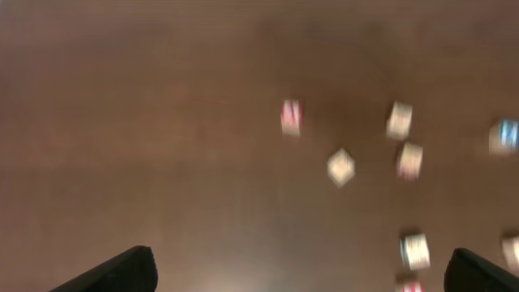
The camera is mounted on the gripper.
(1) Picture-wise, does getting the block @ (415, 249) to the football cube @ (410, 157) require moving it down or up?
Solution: up
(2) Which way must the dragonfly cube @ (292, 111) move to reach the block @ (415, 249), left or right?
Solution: right
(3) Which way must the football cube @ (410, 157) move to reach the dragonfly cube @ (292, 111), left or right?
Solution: left
